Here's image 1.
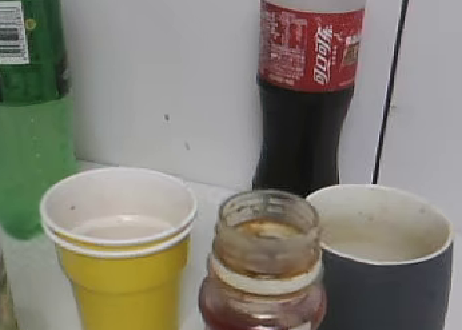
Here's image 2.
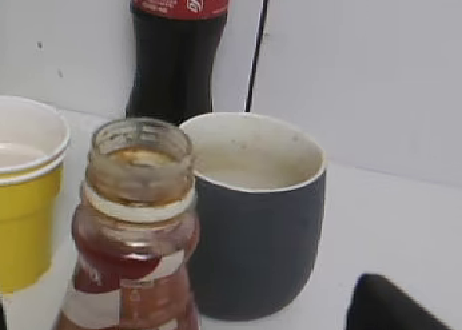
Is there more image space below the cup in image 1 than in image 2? no
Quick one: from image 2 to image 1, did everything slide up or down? down
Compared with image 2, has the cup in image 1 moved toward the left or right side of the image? right
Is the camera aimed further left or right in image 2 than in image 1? right
